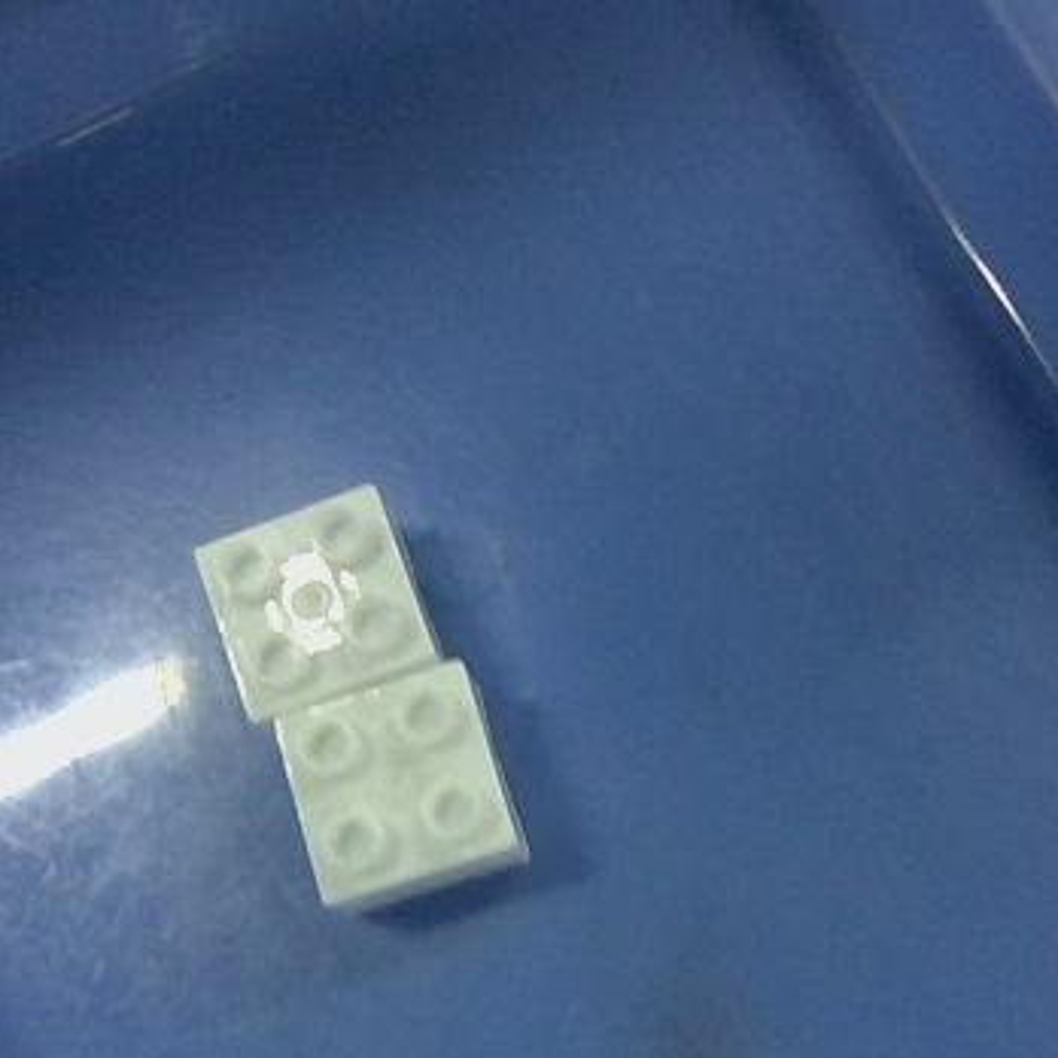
Q: I need the width of the block located at 393,773. Answer in a sentence.
A: The physical width of the block located at 393,773 comes out to 0.032 m.
